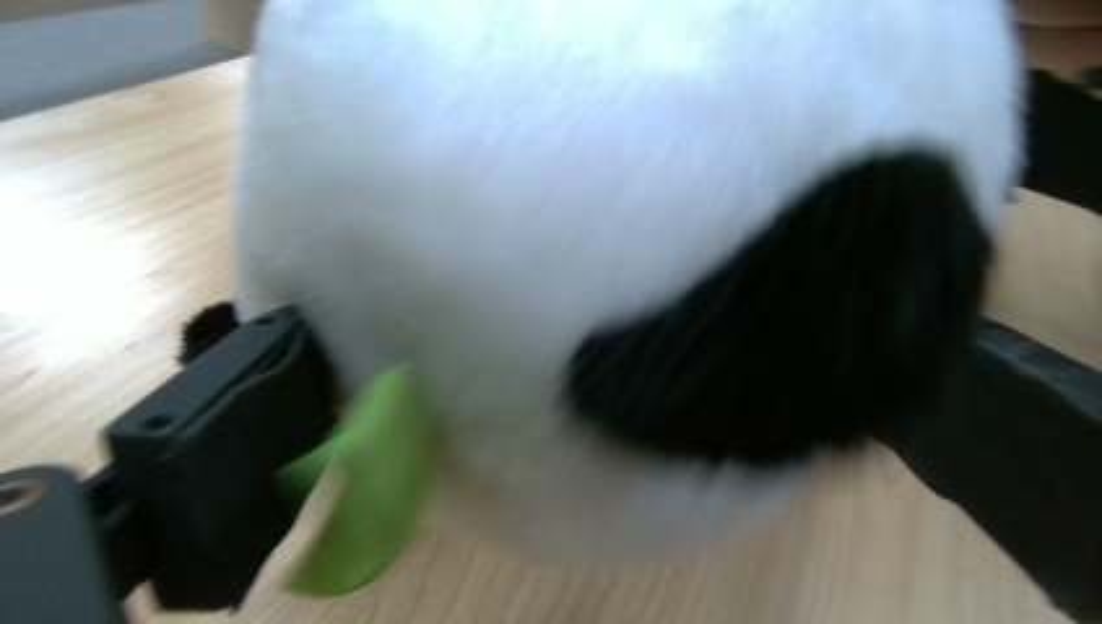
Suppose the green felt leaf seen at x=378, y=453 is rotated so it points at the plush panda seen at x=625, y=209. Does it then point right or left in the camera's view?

right

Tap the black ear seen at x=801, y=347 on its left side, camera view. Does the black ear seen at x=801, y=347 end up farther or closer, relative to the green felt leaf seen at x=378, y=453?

farther

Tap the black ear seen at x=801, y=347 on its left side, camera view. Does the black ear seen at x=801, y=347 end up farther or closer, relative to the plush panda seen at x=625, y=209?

farther

